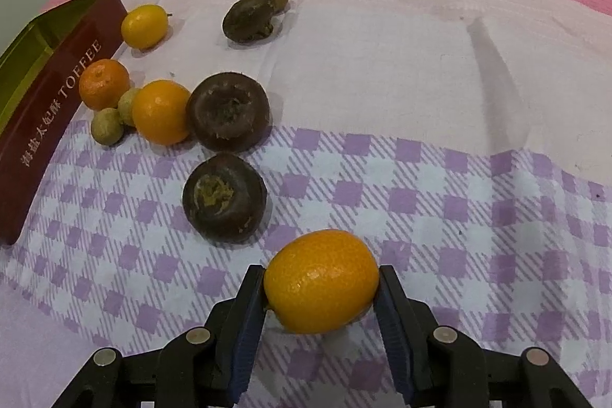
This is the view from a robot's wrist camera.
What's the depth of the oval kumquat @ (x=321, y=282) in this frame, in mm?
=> The distance between the lens and the oval kumquat @ (x=321, y=282) is 90 millimetres.
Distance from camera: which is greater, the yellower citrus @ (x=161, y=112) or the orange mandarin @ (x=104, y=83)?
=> Between the yellower citrus @ (x=161, y=112) and the orange mandarin @ (x=104, y=83), the more distant from the lens is the orange mandarin.
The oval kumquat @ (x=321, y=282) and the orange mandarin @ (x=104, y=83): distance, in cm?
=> The estimated distance from the orange mandarin @ (x=104, y=83) to the oval kumquat @ (x=321, y=282) is 18.8 centimetres.
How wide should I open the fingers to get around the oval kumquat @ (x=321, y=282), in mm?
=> A grasp on the oval kumquat @ (x=321, y=282) requires a jaw opening of about 36 millimetres.
